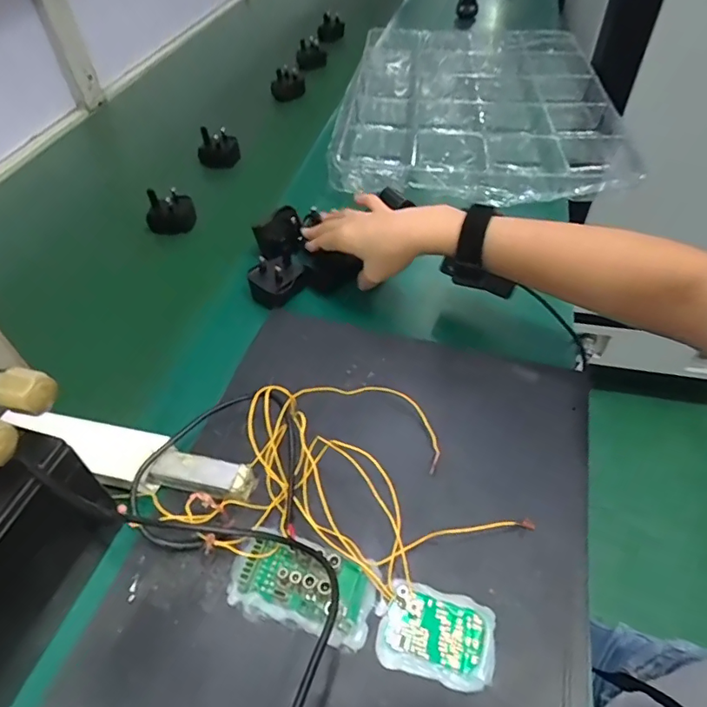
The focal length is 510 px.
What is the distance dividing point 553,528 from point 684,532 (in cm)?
91.8

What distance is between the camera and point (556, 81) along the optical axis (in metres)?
0.744

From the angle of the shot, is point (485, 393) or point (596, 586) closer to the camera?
point (485, 393)

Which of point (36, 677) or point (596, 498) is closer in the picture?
point (36, 677)

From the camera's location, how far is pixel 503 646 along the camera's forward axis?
0.990ft

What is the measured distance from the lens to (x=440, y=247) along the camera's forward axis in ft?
1.323

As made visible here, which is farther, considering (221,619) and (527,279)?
(527,279)

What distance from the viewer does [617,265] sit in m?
0.340

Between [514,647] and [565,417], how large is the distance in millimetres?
178

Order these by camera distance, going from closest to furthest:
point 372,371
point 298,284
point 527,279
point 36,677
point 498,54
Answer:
1. point 36,677
2. point 527,279
3. point 372,371
4. point 298,284
5. point 498,54

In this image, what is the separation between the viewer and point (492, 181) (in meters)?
0.583

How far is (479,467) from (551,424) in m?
0.075

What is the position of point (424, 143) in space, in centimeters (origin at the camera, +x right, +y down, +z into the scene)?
(9.6, -28.4, 68.5)

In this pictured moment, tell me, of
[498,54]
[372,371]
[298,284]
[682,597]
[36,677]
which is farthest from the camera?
[682,597]

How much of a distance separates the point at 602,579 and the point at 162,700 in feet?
3.377

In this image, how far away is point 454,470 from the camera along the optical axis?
37.0cm

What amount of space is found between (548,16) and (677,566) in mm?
1280

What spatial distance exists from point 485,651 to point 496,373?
8.37 inches

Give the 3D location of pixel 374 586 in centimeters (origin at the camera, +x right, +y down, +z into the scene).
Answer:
(1.4, 14.8, 32.1)

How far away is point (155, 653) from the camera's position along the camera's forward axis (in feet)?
0.995

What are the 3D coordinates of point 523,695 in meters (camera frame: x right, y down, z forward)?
(0.096, 0.194, 0.287)

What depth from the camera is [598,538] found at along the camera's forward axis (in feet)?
3.524

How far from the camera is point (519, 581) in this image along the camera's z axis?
0.326 m
